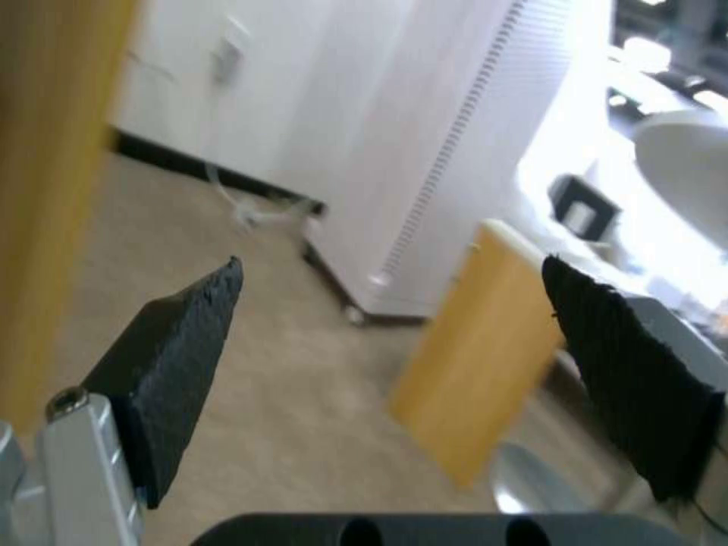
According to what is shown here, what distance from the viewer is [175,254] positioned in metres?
0.831

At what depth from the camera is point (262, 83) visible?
1184 millimetres

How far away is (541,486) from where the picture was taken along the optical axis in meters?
1.051

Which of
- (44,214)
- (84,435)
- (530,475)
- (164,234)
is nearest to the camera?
(84,435)

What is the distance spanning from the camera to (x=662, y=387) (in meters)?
0.082

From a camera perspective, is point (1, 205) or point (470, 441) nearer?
point (1, 205)

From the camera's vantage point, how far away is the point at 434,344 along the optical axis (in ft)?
2.690

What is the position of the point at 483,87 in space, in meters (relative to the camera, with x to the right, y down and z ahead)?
(0.287, -0.344, 0.893)

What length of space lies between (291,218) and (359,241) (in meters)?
0.476

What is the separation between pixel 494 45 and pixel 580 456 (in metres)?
1.295

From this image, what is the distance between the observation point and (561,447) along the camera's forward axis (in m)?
1.437

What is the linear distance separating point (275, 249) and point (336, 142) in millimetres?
510

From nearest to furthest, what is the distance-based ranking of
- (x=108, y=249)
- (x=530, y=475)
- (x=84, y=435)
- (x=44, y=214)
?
(x=84, y=435) < (x=44, y=214) < (x=108, y=249) < (x=530, y=475)

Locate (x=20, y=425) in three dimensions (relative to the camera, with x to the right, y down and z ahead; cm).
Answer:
(-37.8, 12.3, 39.9)

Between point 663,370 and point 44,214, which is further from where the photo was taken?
point 44,214

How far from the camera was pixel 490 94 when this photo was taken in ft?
3.041

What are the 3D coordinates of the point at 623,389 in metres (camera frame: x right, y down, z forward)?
(0.065, 0.022, 0.092)

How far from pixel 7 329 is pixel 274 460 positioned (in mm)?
356

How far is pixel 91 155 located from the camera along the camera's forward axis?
32.5 centimetres

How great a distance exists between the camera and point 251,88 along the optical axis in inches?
46.04

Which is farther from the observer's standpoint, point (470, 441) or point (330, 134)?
point (330, 134)

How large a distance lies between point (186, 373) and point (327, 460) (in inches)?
24.23

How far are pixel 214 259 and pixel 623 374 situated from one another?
3.075 feet
